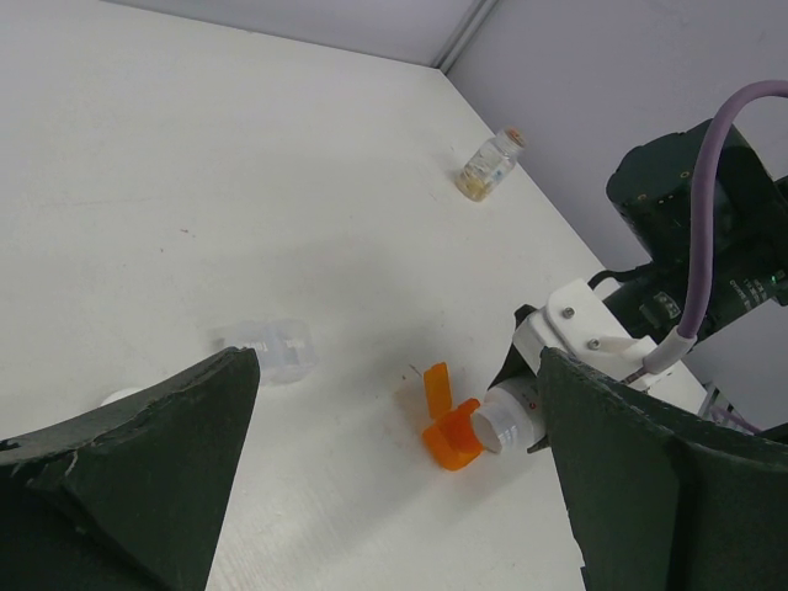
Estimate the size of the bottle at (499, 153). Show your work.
Real size ≈ 10.2 cm
Edge pixels: (464, 193), (519, 132)
Apparent size = √((519 - 464)² + (193 - 132)²) = 82 px
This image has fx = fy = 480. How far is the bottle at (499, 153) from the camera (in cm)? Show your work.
Distance = focal length · real size / apparent size = 480 · 10.2 / 82 = 59.7 cm
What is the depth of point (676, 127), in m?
0.701
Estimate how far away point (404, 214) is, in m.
0.542
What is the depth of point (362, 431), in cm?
35.3
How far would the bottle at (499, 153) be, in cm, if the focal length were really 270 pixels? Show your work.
Distance = focal length · real size / apparent size = 270 · 10.2 / 82 = 33.6 cm
